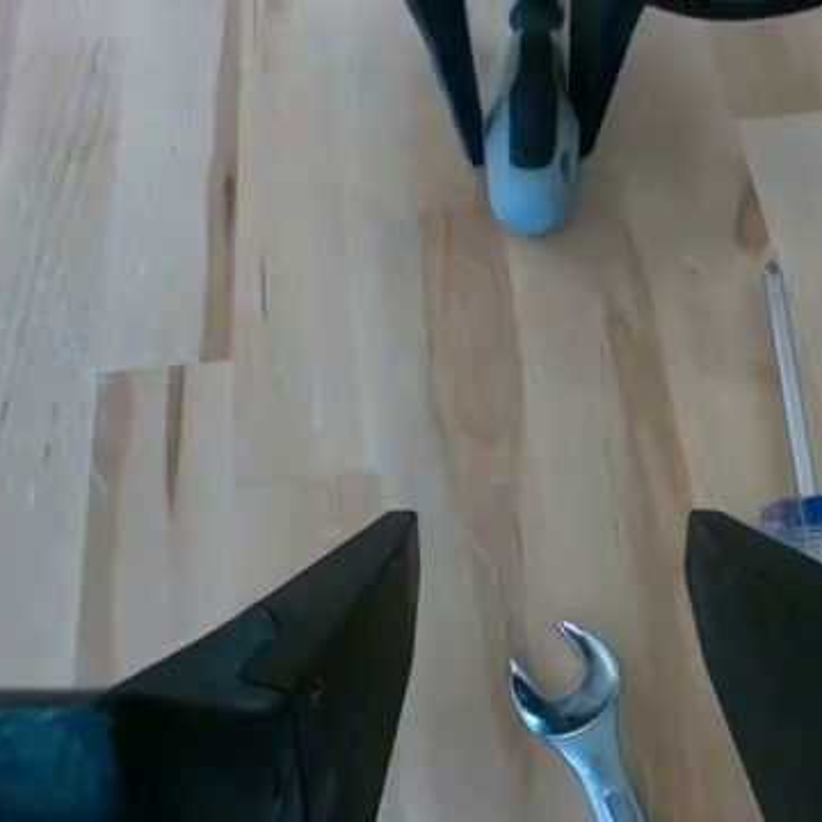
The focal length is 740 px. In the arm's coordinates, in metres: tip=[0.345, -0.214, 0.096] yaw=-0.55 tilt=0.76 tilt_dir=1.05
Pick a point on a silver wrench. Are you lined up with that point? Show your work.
Silver wrench: pixel (576, 713)
Going straight down, the gripper lands at: (543, 635)
Gap right in the image: about 0.008 m
Gap up in the image: about -0.020 m
Image right, in the arm's axes = (cos(yaw), sin(yaw)) = (cos(-0.55), sin(-0.55)) = (0.853, -0.523)
Image up, in the arm's axes = (-sin(yaw), cos(yaw)) = (0.523, 0.853)
Move = gap right * image right + gap up * image up = 0.008 * (0.853, -0.523) + (-0.020) * (0.523, 0.853) = (-0.004, -0.021) m
Goal = tip + move = (0.345, -0.214) + (-0.004, -0.021) = (0.341, -0.235) m
Distance to move = sqrt((-0.004)^2 + (-0.021)^2) = 0.021 m
Lined up (within 0.02 m)? 0.021 >= 0.02, so no
